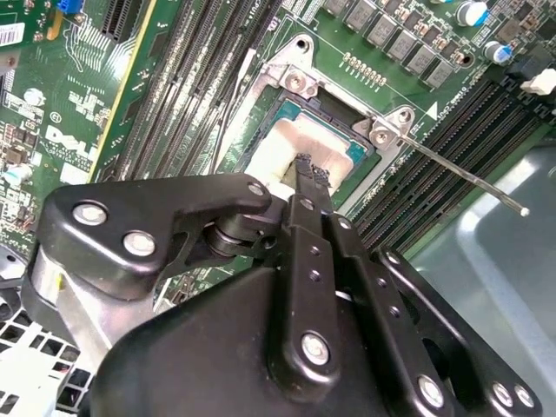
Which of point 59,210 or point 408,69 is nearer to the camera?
point 59,210

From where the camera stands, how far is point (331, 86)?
146 millimetres

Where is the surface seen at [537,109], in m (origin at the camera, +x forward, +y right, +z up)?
(0.140, 0.107, 0.040)

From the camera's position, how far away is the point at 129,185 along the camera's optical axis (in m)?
0.083

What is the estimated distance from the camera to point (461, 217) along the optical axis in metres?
0.185

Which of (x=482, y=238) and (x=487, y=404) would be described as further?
(x=482, y=238)

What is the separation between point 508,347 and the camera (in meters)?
0.134

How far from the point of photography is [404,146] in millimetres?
164

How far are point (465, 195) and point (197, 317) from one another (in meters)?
0.159

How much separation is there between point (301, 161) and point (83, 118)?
105 millimetres

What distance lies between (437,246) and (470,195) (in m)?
0.033

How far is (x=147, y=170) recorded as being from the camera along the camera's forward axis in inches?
6.78

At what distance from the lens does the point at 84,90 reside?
155 millimetres

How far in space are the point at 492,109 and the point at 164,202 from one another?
0.144 meters

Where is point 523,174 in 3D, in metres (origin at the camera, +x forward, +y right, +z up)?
(0.167, 0.121, 0.016)

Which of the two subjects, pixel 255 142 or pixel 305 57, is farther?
pixel 255 142

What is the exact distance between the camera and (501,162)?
16.4 cm
